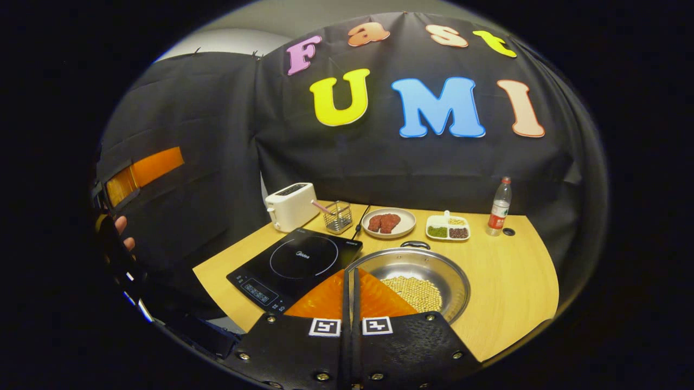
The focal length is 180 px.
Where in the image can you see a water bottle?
[499,206]

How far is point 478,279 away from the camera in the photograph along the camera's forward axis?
310 millimetres

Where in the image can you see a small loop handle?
[415, 244]

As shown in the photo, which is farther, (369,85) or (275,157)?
(275,157)

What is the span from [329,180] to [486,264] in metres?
0.82

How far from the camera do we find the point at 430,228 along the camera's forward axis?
56.9cm

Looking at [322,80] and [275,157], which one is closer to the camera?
[322,80]

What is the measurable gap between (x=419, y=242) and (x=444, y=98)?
60.3 cm

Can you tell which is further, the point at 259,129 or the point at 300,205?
the point at 259,129

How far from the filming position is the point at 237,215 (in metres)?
1.13

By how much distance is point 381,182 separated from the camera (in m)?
0.78

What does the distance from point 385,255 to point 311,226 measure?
1.376 ft

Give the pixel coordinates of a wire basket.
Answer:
[337, 215]

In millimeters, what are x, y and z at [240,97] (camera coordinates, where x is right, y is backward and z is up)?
(-777, -869, 830)

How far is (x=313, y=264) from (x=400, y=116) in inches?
26.69

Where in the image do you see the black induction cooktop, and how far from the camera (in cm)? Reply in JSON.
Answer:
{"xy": [295, 260], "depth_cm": 43.7}

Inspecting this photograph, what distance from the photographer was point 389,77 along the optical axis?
546 mm

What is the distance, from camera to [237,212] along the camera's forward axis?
3.747 feet

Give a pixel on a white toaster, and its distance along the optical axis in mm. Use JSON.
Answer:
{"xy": [291, 206], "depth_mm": 670}

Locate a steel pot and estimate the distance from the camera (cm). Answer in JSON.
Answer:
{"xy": [434, 270], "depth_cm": 34.5}

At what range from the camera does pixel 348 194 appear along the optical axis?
2.956ft

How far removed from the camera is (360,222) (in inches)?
27.24

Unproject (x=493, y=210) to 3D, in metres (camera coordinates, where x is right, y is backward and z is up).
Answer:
(0.487, -0.435, -0.045)
